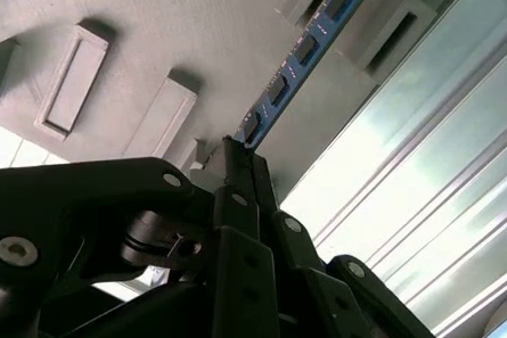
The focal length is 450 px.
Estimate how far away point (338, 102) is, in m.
0.225
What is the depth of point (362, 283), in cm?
11.4
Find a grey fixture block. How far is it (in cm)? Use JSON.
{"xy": [76, 72], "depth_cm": 21.2}
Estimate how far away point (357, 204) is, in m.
0.259
